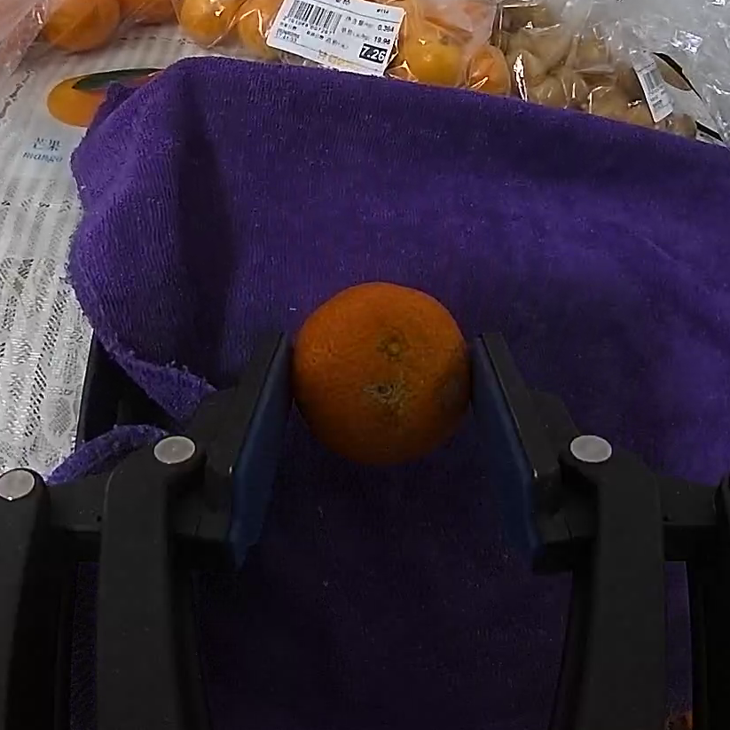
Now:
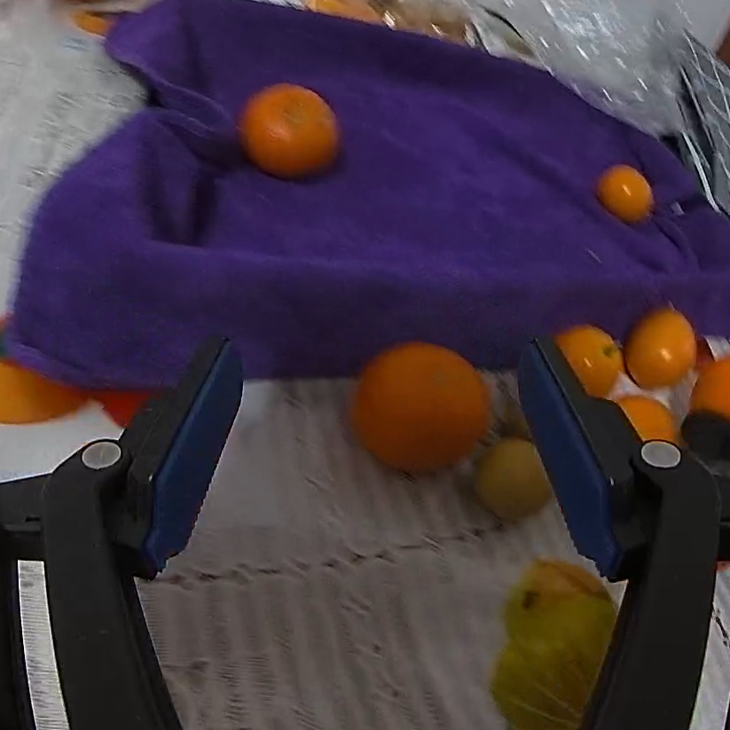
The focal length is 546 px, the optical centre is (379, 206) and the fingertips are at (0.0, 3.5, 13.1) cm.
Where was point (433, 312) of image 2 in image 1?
out of view
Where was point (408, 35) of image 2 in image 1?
[549, 111]
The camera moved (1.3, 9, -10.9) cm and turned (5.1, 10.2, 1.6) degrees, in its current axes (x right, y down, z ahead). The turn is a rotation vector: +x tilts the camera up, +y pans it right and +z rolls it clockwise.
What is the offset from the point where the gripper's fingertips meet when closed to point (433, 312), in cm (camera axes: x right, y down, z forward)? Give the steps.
In image 1: out of view, so can't triangulate
Depth ≈ 17.0 cm
Right of the camera = (x - centre x) · depth / focal length = (433 - 379) · 17.0 / 546 = 1.7 cm
Down from the camera = (y - centre y) · depth / focal length = (312 - 206) · 17.0 / 546 = 3.3 cm
From the fingertips = (right, down, depth) - fingertips = (1.7, 3.3, 17.0) - (0.0, 3.5, 13.1) = (1.7, -0.2, 3.9) cm
Would the fingertips close on that exact spot? no
